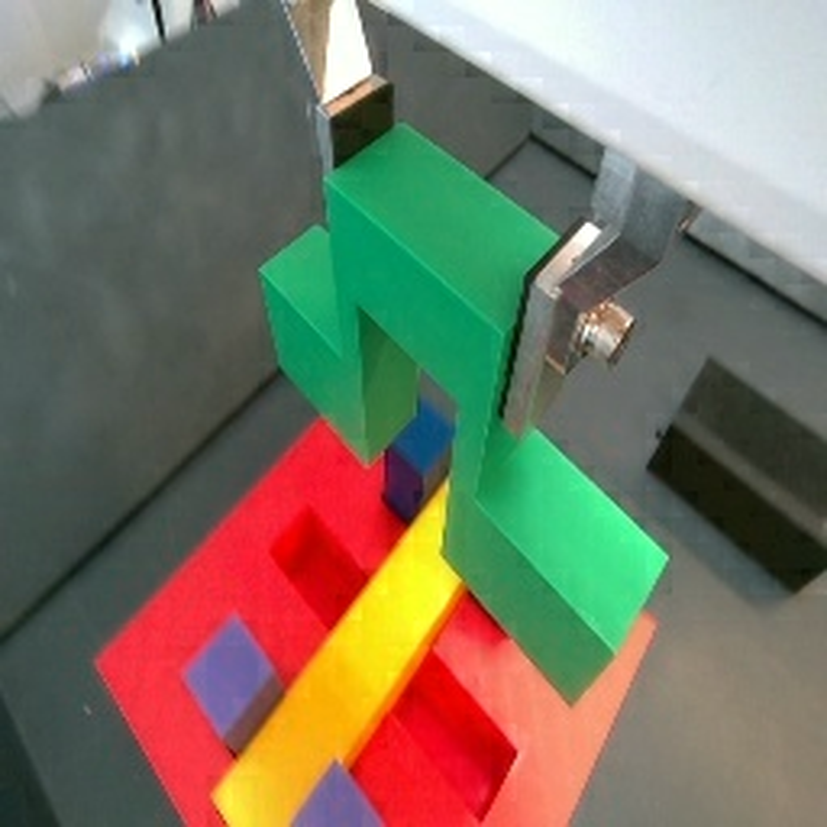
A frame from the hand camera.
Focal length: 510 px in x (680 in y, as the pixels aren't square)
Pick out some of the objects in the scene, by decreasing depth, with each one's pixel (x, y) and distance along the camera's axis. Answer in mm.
- black block: [731, 450]; 416 mm
- red board: [476, 734]; 296 mm
- dark blue block: [418, 460]; 281 mm
- yellow bar: [376, 650]; 260 mm
- purple block: [234, 683]; 226 mm

